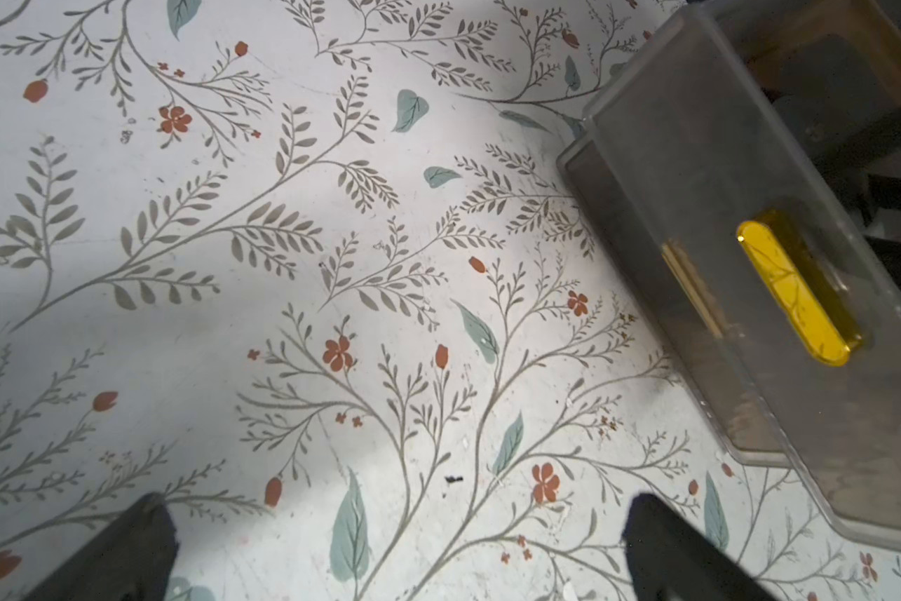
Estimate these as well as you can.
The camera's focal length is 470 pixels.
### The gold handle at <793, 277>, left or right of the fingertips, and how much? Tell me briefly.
My estimate is 12.5 cm right.

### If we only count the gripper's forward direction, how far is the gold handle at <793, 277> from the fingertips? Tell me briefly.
Something like 6.7 cm.

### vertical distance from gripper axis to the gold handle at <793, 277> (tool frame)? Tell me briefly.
Nudge it 1.3 cm up.

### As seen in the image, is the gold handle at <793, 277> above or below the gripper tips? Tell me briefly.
The gold handle at <793, 277> appears above the gripper tips in the image.

